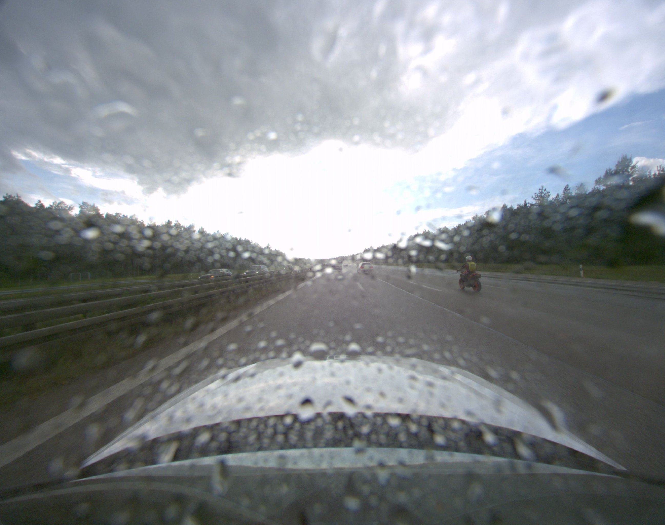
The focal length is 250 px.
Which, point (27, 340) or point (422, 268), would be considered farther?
point (422, 268)

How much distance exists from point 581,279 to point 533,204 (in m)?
27.4

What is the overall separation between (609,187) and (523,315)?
1390 inches

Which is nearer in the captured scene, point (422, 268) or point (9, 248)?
point (9, 248)

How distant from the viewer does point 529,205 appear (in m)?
42.7

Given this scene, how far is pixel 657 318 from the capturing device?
5.89 meters

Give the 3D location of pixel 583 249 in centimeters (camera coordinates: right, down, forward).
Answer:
(2801, -148, 2725)

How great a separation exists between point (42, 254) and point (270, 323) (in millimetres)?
54982

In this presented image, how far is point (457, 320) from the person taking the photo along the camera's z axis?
6262 mm

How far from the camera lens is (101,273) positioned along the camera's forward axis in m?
50.1

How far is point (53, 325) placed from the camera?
11.8ft

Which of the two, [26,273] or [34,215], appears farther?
[34,215]

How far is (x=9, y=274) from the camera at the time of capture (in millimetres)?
36749

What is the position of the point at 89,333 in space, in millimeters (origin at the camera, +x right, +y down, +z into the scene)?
(-3942, 1136, 4124)

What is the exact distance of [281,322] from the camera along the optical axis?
247 inches

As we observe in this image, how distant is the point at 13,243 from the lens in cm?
4206

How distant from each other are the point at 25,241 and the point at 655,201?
287ft

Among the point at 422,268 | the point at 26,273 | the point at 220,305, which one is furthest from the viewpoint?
the point at 422,268

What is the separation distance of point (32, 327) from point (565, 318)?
10.4 m

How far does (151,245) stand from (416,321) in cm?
7506

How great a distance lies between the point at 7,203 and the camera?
45447 mm

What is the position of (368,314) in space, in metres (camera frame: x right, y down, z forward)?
(1.01, 1.42, 6.88)

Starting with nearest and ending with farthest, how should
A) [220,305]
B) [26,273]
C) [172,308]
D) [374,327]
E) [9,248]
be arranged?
[374,327]
[172,308]
[220,305]
[26,273]
[9,248]
